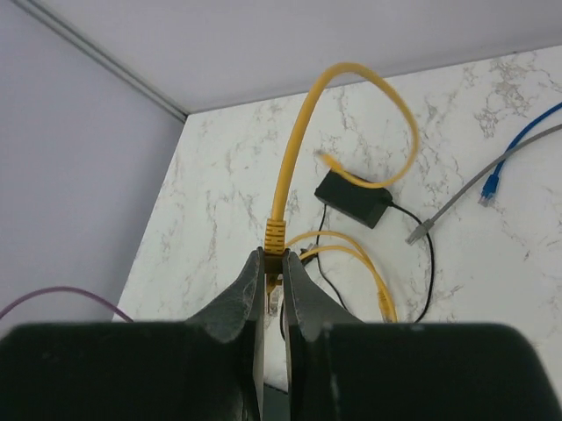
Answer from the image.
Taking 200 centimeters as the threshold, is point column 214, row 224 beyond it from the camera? no
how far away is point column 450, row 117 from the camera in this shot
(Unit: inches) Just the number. 20.1
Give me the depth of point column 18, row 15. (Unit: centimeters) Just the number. 67.9
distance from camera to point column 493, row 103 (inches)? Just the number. 19.0
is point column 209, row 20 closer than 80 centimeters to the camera yes
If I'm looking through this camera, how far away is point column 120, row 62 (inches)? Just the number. 32.2
